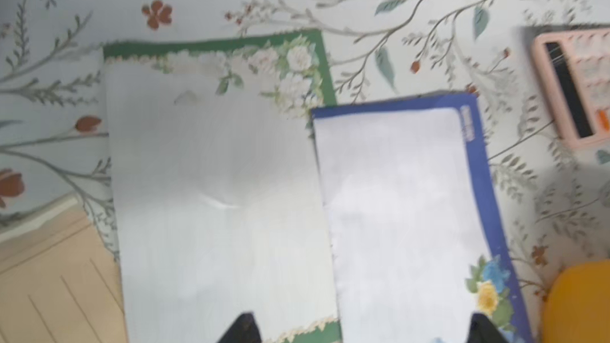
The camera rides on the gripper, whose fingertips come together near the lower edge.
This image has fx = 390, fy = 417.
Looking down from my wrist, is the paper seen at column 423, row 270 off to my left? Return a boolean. False
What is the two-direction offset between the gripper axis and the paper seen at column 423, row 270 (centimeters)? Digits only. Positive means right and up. 3.9, -9.5
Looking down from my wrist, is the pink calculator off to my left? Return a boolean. False
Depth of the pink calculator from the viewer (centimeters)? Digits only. 31.1
